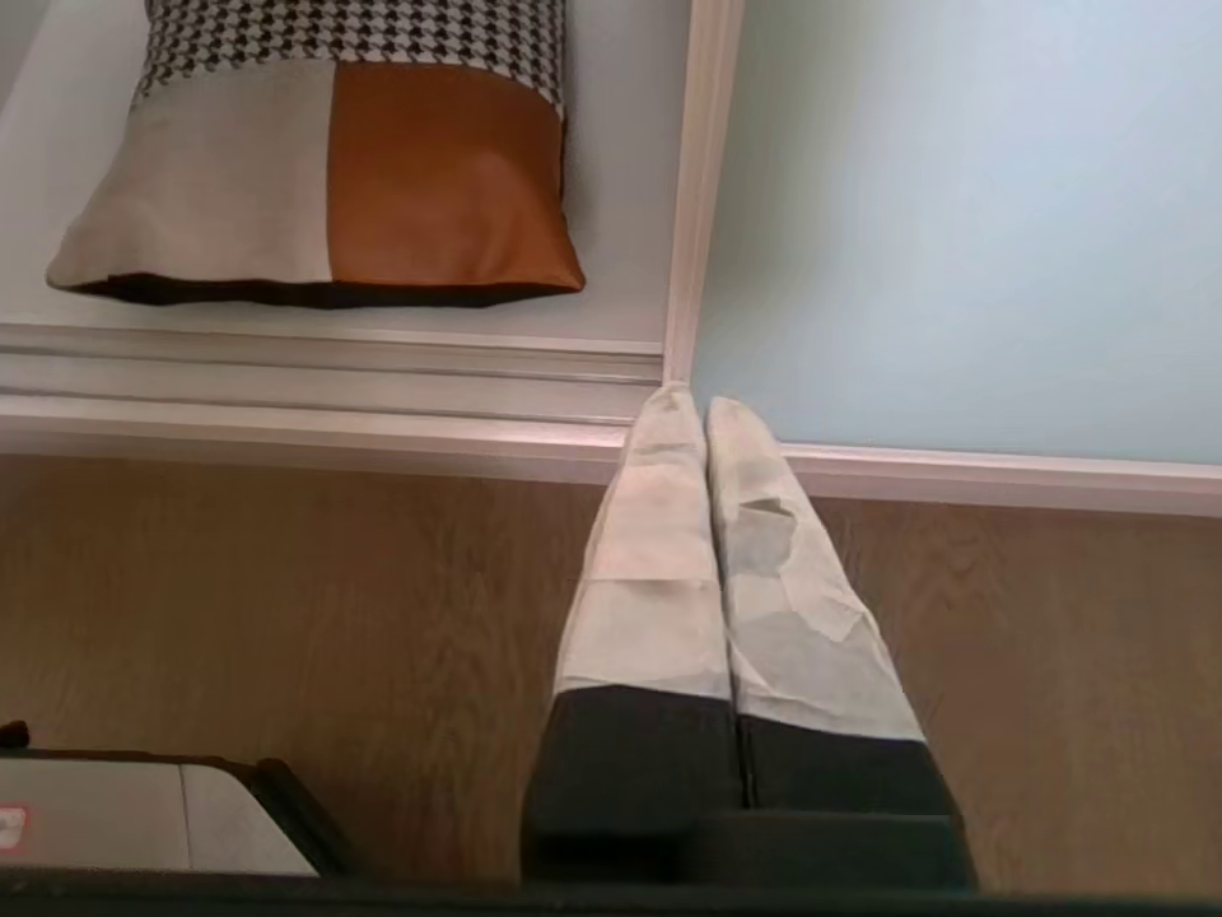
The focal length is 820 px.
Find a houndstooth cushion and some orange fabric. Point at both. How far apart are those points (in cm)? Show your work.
Houndstooth cushion: pixel (495, 36), depth: about 73.0 cm
Orange fabric: pixel (444, 131), depth: about 68.4 cm
Difference across the image: about 11.0 cm
Depth difference = 73.0 - 68.4 = 4.6 cm
Straight-line distance = sqrt(difference across the image^2 + depth difference^2) = sqrt(11.0^2 + 4.6^2) = 11.9 cm
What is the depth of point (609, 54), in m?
0.870
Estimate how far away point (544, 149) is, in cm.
71.8
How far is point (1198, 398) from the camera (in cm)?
61.4
